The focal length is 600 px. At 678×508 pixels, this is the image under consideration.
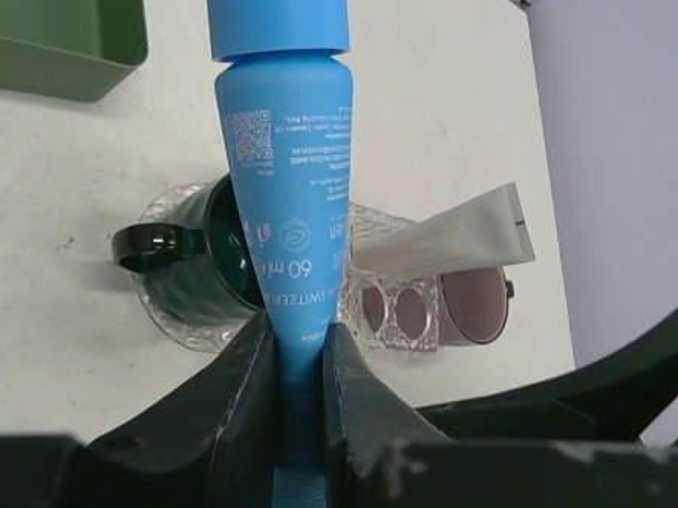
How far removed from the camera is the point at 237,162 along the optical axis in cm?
11.9

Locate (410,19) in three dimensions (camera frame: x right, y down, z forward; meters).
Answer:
(0.078, -0.255, 0.656)

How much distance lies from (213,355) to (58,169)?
15.3 cm

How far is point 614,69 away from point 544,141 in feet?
0.421

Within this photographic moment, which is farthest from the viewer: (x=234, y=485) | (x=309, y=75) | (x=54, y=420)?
(x=54, y=420)

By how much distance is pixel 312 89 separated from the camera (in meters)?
0.114

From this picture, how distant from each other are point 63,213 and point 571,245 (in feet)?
2.186

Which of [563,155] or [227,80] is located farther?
[563,155]

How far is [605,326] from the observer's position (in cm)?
77.2

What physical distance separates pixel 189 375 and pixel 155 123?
17.1cm

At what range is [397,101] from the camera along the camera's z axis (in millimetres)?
607

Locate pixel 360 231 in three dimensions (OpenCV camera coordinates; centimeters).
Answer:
(1.4, -1.5, 40.4)

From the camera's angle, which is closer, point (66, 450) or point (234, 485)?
point (66, 450)

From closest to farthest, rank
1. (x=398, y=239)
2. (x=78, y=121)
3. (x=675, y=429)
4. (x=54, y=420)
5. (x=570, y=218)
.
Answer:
1. (x=54, y=420)
2. (x=78, y=121)
3. (x=398, y=239)
4. (x=675, y=429)
5. (x=570, y=218)

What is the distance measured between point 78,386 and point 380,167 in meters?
0.336

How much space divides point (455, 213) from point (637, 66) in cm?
54.9

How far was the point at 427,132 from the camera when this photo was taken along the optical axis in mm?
633

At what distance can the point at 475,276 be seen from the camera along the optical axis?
1.678 ft

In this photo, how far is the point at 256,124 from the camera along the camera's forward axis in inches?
4.51

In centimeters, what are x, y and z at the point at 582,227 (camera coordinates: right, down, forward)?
(32.4, -3.6, 81.0)

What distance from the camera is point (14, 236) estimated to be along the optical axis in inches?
12.93

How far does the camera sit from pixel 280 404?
0.127 meters

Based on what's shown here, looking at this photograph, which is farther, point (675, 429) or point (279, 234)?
point (675, 429)
